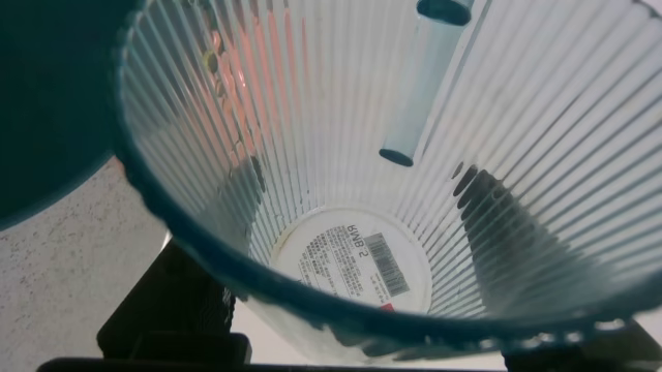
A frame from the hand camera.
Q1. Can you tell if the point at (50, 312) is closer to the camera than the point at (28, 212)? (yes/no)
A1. no

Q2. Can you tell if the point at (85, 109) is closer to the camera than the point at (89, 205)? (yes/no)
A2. yes

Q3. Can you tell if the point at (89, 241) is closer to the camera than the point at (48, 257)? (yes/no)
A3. no

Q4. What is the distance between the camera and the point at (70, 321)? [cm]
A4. Looks like 35.0 cm.

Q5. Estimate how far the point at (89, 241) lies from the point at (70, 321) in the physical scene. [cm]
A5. Straight line: 11.5 cm.

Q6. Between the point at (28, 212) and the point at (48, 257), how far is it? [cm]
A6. ~19.9 cm

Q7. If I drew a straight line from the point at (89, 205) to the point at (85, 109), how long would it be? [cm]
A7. 18.7 cm

